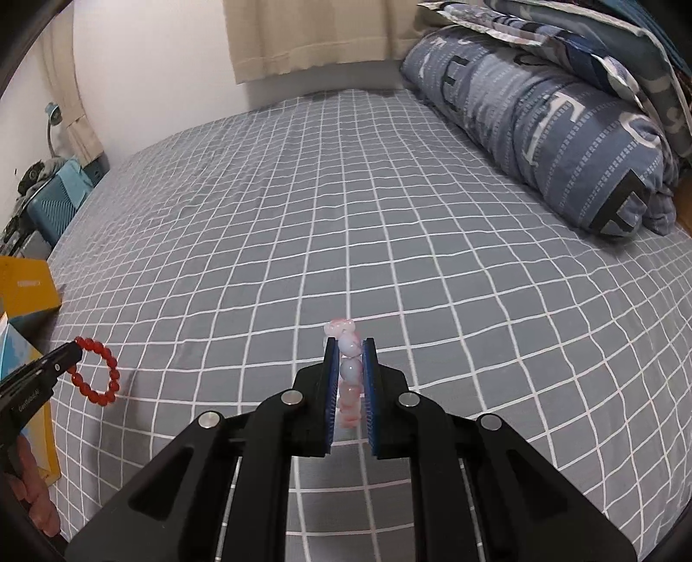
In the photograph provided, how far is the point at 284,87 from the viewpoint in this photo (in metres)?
0.778

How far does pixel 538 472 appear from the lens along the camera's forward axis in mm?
41

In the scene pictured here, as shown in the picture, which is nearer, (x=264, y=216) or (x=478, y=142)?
(x=264, y=216)

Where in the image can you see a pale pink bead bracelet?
[350, 372]

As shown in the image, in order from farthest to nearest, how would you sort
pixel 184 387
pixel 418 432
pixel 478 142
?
pixel 478 142 → pixel 184 387 → pixel 418 432

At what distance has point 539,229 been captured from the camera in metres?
0.312

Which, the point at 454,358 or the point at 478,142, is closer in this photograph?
the point at 454,358

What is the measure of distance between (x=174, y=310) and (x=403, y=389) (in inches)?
12.24

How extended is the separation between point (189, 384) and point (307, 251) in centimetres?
20.9

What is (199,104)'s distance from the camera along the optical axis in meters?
0.755

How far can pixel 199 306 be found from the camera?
28.1cm

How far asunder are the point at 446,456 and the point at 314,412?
39mm

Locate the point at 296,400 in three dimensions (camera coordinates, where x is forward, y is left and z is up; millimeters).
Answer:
(73, 17, -36)

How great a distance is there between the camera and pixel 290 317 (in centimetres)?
25.8

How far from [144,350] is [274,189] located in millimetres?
364

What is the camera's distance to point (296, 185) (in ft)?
1.548

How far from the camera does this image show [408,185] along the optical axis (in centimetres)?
42.6

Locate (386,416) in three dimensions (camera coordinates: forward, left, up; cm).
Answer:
(7.1, -1.0, -4.0)
